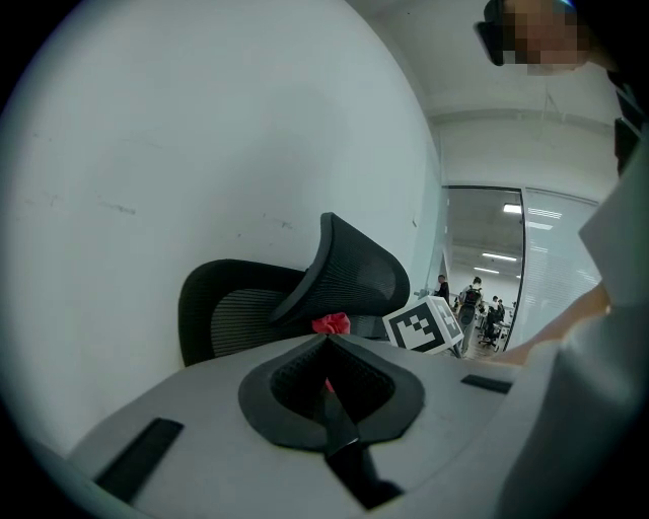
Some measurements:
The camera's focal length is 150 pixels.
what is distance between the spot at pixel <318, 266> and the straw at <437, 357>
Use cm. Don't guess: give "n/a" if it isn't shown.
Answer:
n/a
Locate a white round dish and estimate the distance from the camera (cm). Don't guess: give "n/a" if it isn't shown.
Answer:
n/a
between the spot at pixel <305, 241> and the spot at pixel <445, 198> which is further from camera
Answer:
the spot at pixel <445, 198>
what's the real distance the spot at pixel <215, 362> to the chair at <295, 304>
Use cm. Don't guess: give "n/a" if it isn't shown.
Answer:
8 centimetres
